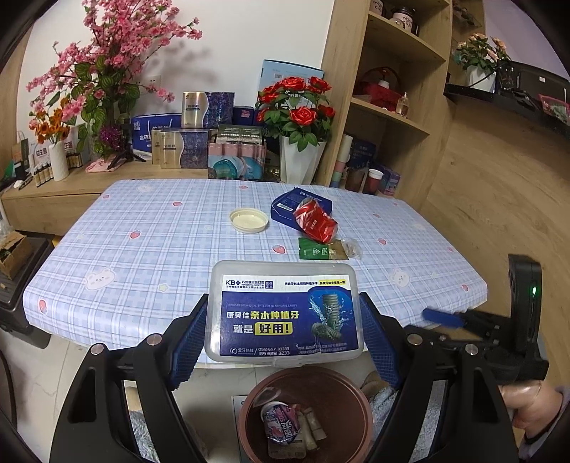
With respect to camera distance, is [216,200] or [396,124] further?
[396,124]

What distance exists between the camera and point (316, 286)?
0.109 meters

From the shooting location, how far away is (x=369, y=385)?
598 millimetres

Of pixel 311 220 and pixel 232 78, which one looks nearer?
pixel 311 220

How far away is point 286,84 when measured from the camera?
22.19 inches

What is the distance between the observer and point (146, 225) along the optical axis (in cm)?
43.8

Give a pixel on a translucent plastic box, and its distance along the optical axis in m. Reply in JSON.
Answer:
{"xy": [285, 313], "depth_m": 0.099}

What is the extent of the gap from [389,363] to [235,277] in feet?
0.263

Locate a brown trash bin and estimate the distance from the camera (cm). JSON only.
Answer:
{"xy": [249, 409], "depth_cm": 30.5}

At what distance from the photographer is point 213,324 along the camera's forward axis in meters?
0.092

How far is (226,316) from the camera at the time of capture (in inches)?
3.74

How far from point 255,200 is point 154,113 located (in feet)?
2.576

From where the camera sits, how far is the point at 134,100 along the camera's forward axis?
71.9 centimetres

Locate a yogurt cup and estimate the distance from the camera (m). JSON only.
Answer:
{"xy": [281, 424], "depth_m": 0.406}

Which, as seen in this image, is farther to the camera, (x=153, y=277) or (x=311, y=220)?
(x=311, y=220)

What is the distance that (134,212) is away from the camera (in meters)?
0.470

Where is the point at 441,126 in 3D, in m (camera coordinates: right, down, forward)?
(0.693, -0.483, 0.685)

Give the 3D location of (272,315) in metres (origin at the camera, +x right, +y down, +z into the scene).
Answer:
(-0.005, 0.037, 0.098)

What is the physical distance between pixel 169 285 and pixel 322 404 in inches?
19.05

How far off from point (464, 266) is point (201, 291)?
2.483 feet
